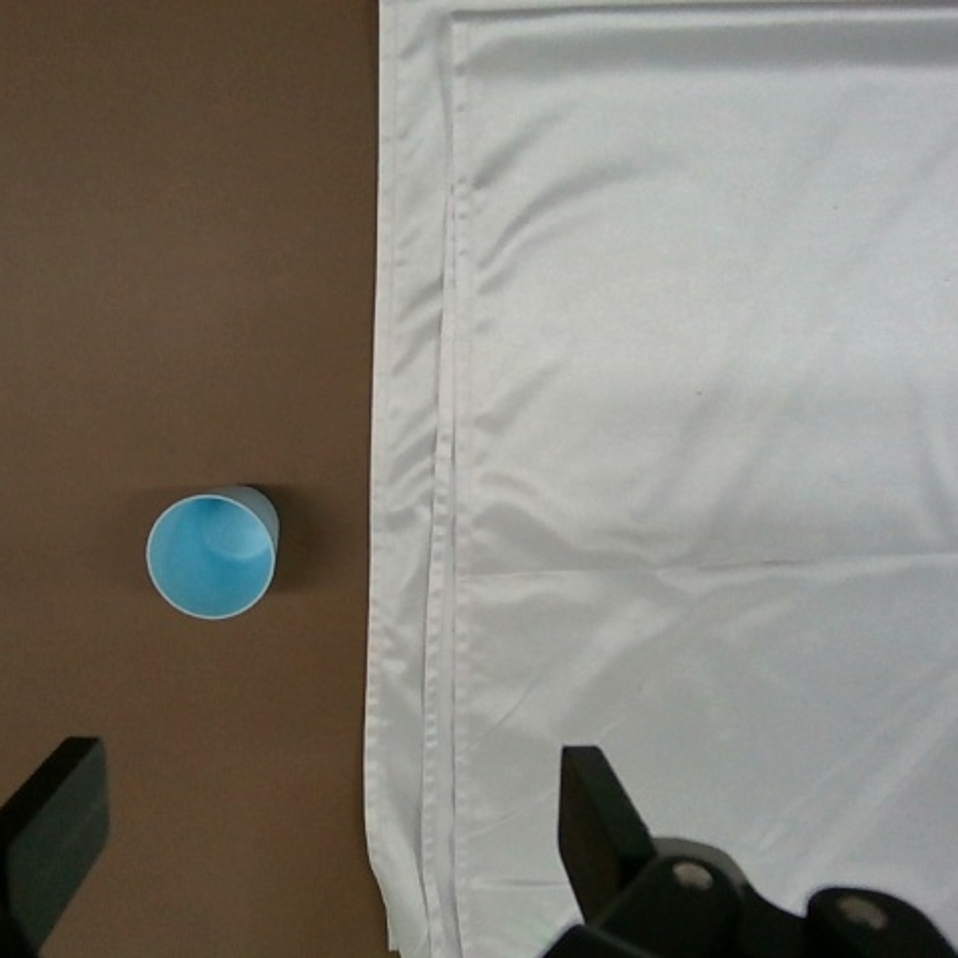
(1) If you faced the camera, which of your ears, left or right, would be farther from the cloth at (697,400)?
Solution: right
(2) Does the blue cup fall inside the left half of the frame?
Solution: yes
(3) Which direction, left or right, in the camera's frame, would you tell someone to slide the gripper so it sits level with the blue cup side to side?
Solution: left
